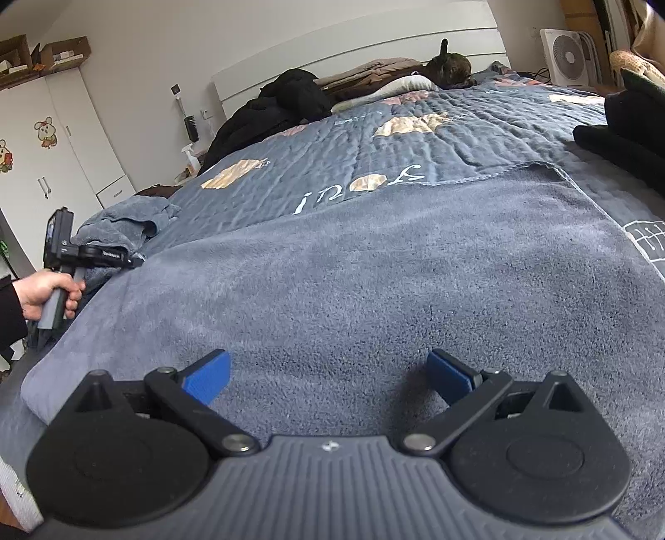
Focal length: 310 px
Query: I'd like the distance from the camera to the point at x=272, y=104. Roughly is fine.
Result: 1.28 meters
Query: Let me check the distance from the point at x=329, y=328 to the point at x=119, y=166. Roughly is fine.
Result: 2.62 meters
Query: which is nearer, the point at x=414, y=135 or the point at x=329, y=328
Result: the point at x=329, y=328
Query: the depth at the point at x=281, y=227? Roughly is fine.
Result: 0.33 meters
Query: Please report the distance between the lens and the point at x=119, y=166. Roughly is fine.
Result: 1.95 meters
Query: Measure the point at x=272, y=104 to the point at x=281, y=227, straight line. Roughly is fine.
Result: 1.24 meters
